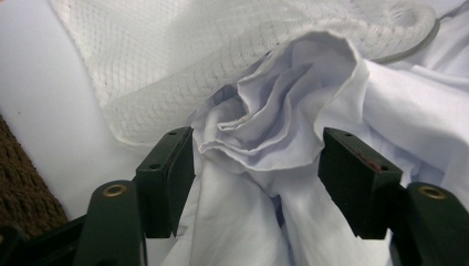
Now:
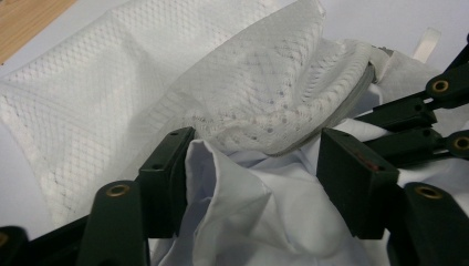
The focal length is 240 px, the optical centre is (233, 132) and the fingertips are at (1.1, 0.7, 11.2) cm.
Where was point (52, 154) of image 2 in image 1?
[105, 56]
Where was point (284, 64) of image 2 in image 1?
out of view
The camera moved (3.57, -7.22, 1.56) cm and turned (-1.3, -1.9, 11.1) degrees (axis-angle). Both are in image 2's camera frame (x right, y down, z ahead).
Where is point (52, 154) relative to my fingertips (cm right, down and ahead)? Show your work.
Match in image 1: (105, 56)
Lens distortion: small
With the camera's turn undone = (105, 56) rotated by (1.3, 1.9, -11.1) degrees = (102, 77)
Shift in y = 77 − 154 = -77 px
Pixels from centre = 77 − 132 = -55 px
Depth = (focal length × move down − pixels from centre × move ahead) / shift = (240 × (-7.22) − (-55) × 1.56) / (-77) = (-1732.8 − (-85.8)) / (-77) = -1647 / (-77) = 21.4 cm
Right of the camera = (x − centre x) × depth / focal length = (52 − 233) × 21.4 / 240 = -16.1 cm
Down from the camera = (y − centre y) × depth / focal length = (154 − 132) × 21.4 / 240 = 2.0 cm
From the fingertips = (right, down, depth) − fingertips = (-16.1, 2.0, 21.4) − (1.1, 0.7, 11.2) = (-17.2, 1.3, 10.2) cm
Between the fingers? no
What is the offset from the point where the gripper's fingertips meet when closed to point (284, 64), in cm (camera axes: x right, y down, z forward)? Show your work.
Match in image 1: out of view, so can't triangulate
Estimated depth ≈ 11.9 cm
Right of the camera = (x − centre x) × depth / focal length = (284 − 233) × 11.9 / 240 = 2.5 cm
Down from the camera = (y − centre y) × depth / focal length = (64 − 132) × 11.9 / 240 = -3.4 cm
From the fingertips = (right, down, depth) − fingertips = (2.5, -3.4, 11.9) − (1.1, 0.7, 11.2) = (1.4, -4.1, 0.7) cm
Between the fingers? no
